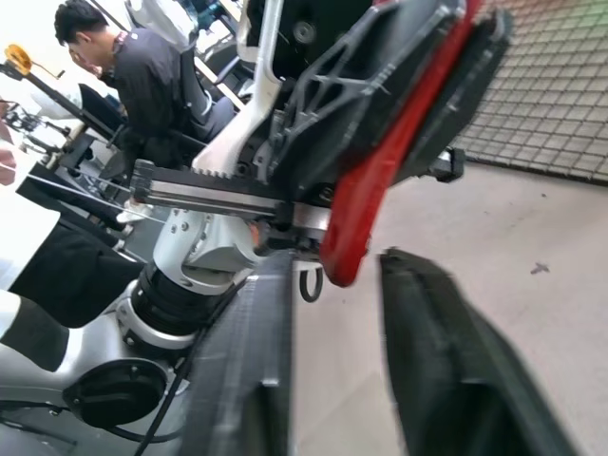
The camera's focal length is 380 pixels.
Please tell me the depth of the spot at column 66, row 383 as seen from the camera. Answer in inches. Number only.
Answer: 10.3
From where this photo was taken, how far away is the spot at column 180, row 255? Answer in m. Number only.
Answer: 0.240
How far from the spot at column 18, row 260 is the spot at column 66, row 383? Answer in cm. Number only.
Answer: 56.5
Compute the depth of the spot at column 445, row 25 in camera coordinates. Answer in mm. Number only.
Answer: 63
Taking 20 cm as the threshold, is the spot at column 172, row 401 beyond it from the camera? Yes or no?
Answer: Yes.
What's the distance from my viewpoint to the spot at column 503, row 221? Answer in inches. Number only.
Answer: 9.2
